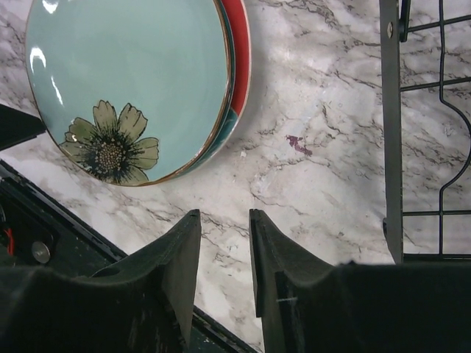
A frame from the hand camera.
In this image, the plate at pixel (129, 82) sits on the gripper's left.
Depth-wise, along the approach, the flower at pixel (105, 147) lies in front of the fingers by 12 centimetres.
Looking down the gripper's axis, the fingertips are behind the plate at pixel (129, 82) by 15 centimetres.
The flower at pixel (105, 147) lies to the gripper's left.
